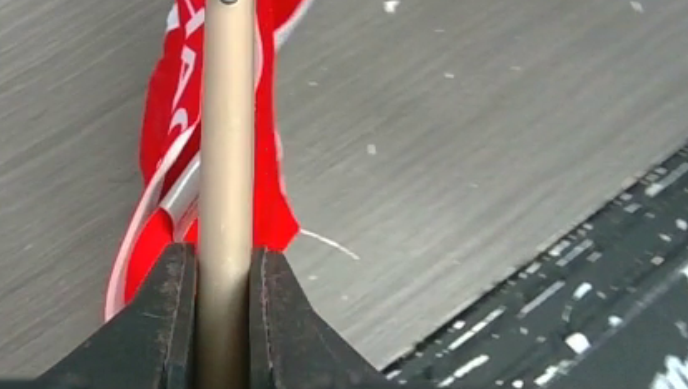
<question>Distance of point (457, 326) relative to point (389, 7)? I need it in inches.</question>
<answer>8.6 inches.</answer>
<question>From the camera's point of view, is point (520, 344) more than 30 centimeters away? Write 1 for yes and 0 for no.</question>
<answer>1</answer>
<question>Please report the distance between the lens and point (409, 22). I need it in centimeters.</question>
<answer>50.9 centimeters.</answer>
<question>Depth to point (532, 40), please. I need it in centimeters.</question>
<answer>52.9 centimeters.</answer>
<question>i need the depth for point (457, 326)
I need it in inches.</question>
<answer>18.3 inches.</answer>
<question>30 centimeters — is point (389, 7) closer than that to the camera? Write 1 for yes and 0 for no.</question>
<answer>0</answer>
